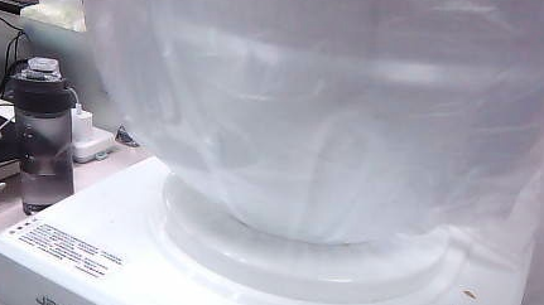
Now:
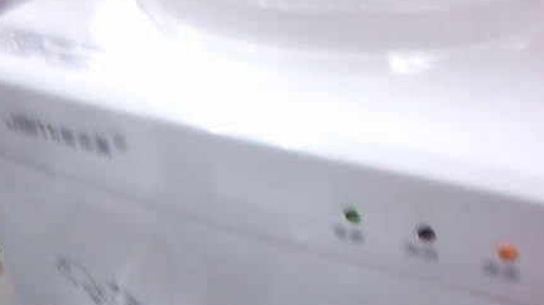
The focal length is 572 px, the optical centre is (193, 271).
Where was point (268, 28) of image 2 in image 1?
[233, 269]
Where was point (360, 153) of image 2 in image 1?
out of view
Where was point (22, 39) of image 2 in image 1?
[58, 238]
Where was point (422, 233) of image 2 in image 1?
out of view
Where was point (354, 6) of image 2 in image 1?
[291, 269]
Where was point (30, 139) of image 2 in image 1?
out of view
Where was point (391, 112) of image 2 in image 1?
out of view
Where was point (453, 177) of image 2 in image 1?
out of view
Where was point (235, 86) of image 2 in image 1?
out of view
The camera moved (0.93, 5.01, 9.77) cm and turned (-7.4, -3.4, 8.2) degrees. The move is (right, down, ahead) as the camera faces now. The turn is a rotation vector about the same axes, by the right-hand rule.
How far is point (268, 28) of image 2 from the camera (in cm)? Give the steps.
In image 1: (233, 269)
Lens distortion: small
With the camera's turn undone = (233, 269) rotated by (7.4, 3.4, -8.2) degrees = (262, 186)
Parallax in y = 186 − 28 = 158 px
Pixels from centre = 186 − 271 = -85 px
Depth = (focal length × move down − pixels from centre × move ahead) ÷ parallax = (572 × 5.01 − (-85) × 9.77) ÷ 158 = (2865.72 − (-830.45)) ÷ 158 = 3696.17 ÷ 158 = 23.4 cm
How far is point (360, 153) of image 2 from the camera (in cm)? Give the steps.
In image 1: out of view, so can't triangulate
Depth by eye ≈ 18.3 cm
